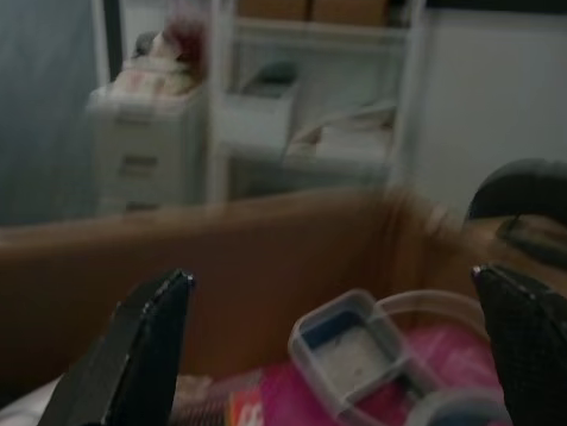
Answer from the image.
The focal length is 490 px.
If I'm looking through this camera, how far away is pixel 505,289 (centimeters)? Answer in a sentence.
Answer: That's 9.6 cm.
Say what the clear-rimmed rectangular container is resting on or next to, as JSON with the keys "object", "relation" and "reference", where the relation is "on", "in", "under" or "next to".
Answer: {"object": "clear-rimmed rectangular container", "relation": "on", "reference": "bright pink item"}
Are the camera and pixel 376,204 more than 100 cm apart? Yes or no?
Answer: No
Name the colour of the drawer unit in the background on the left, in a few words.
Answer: White or pale grey
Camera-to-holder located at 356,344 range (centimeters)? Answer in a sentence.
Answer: The depth is 26.6 cm.
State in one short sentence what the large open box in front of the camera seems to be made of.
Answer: It seems to be made of cardboard.
